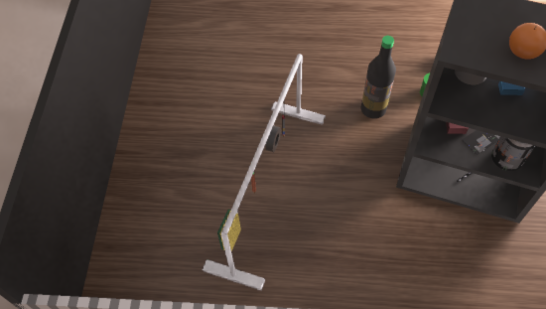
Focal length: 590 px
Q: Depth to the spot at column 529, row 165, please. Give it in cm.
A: 144
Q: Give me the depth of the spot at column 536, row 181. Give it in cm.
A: 142
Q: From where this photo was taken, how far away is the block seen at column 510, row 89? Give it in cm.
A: 132
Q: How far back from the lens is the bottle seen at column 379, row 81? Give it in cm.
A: 160
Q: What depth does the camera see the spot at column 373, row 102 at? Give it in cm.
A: 168
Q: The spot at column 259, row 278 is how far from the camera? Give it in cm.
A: 149
